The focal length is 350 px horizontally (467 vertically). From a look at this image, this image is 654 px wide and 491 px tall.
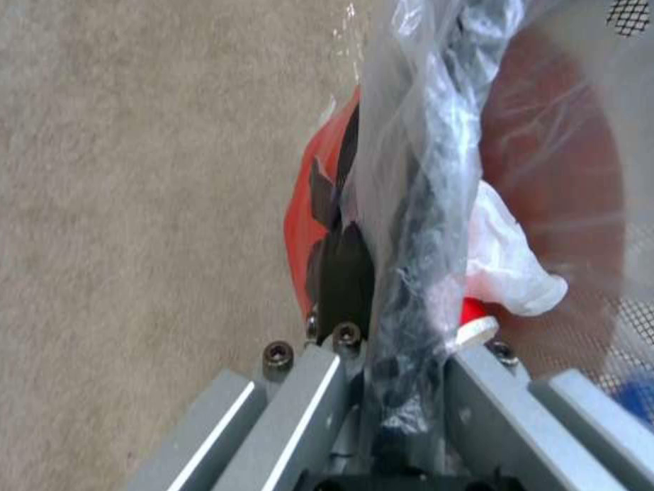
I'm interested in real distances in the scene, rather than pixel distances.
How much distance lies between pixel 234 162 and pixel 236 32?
12.9 cm

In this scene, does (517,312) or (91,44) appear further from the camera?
(91,44)

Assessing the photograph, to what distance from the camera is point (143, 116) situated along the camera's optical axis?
0.399m

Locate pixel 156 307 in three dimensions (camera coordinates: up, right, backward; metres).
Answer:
(-0.052, -0.188, -0.382)

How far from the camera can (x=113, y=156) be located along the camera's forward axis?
385 mm

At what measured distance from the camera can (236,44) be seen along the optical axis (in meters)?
0.440

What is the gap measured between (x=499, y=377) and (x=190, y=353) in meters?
0.370

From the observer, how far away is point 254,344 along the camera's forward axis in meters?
0.409

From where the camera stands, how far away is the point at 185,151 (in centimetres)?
40.8

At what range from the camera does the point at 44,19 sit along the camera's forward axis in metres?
0.379

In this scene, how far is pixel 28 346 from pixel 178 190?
0.186m

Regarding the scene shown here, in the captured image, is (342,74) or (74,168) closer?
(74,168)

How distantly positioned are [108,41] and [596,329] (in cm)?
50.2

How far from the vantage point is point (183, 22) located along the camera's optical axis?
0.423 meters

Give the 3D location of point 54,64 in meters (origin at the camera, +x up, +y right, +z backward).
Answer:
(0.147, -0.297, -0.377)

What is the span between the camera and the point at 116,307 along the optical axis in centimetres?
37.1

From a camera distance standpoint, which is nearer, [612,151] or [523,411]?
[523,411]
